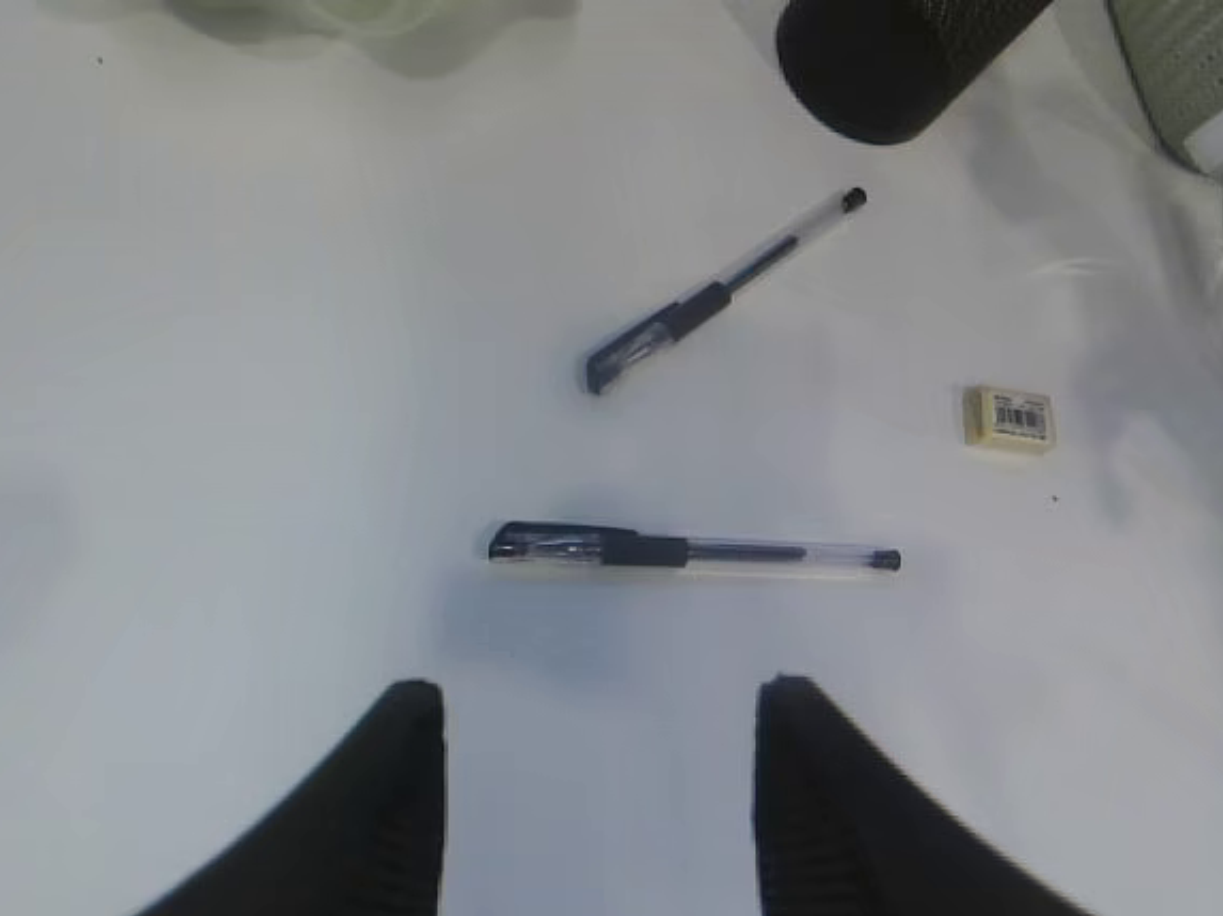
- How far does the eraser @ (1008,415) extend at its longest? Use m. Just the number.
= 0.035
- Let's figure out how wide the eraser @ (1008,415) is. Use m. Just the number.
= 0.024
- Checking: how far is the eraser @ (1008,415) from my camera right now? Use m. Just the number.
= 0.405
